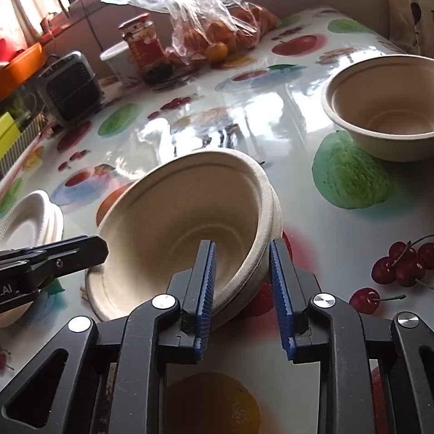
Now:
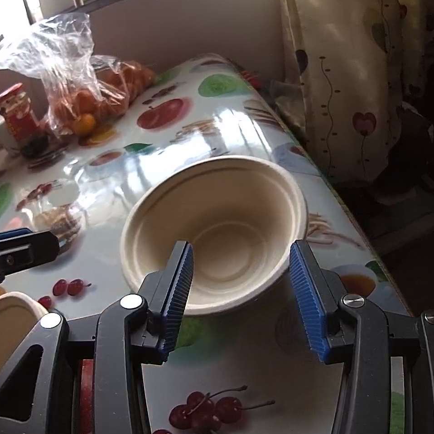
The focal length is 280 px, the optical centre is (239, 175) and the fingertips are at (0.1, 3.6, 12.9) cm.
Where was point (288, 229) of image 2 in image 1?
out of view
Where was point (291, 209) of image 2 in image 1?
out of view
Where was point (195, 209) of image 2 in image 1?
[370, 95]
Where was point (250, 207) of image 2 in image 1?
[414, 98]
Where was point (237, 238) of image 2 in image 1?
[406, 121]
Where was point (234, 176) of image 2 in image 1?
[402, 70]
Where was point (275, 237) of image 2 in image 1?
out of view
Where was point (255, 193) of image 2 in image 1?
[420, 85]
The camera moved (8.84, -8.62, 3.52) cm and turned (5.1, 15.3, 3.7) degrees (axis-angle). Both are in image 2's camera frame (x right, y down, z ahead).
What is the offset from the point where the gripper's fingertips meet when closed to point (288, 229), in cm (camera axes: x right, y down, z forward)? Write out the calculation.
Match in image 1: out of view, so can't triangulate
Depth ≈ 17.6 cm
Right of the camera ≈ 3.2 cm
Down from the camera ≈ 3.5 cm
Offset = (right, down, depth) − fingertips = (3.2, 3.5, 17.6) − (0.1, 3.6, 12.9) = (3.1, -0.1, 4.7) cm
Would closing now pinch that exact spot? no
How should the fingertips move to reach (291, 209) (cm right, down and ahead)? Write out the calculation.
Match in image 1: out of view, so can't triangulate
Depth ≈ 17.7 cm
Right of the camera = (x − centre x) × depth / focal length = (291 − 239) × 17.7 / 280 = 3.3 cm
Down from the camera = (y − centre y) × depth / focal length = (209 − 175) × 17.7 / 280 = 2.1 cm
Offset = (right, down, depth) − fingertips = (3.3, 2.1, 17.7) − (0.1, 3.6, 12.9) = (3.2, -1.5, 4.8) cm
Would closing now pinch that exact spot? no
